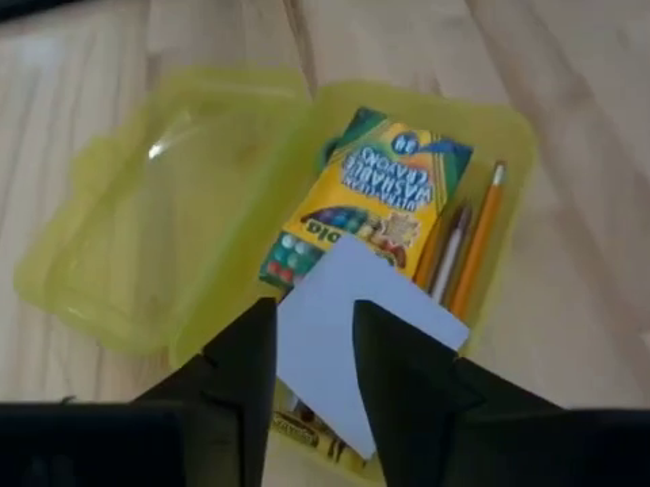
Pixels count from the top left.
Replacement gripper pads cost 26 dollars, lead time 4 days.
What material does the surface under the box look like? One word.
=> Wood
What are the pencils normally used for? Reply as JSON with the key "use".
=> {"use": "writing or drawing"}
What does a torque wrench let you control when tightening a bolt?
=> The tightening torque
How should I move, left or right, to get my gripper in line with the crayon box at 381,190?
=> right
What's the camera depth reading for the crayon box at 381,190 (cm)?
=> 24.9 cm
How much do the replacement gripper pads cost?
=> The replacement gripper pads cost 26 dollars.
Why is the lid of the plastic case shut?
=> The lid isn't shut, it's open.
